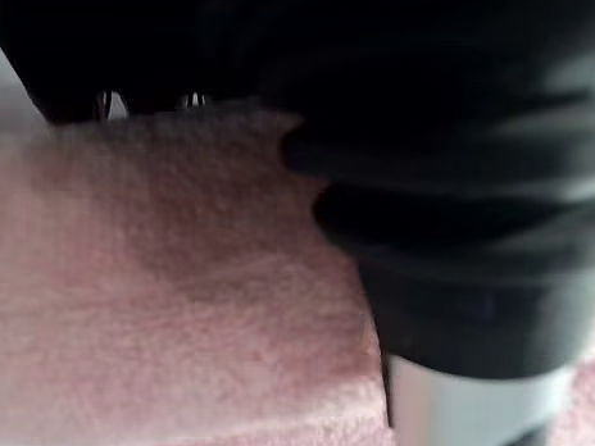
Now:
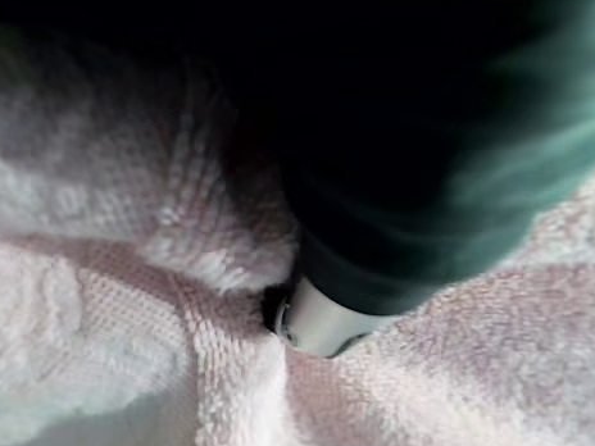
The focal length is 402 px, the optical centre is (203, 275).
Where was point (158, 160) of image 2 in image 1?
moved
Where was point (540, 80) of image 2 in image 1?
on the gripper
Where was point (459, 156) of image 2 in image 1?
on the gripper
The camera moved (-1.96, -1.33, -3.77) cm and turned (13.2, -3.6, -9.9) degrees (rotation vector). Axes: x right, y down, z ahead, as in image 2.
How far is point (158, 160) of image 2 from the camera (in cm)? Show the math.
Same point in image 1: it moved, so can't triangulate
Depth ≈ 10.2 cm
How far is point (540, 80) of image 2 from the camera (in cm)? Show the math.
Same point in image 1: it moves with the camera, so can't triangulate
Depth ≈ 4.5 cm
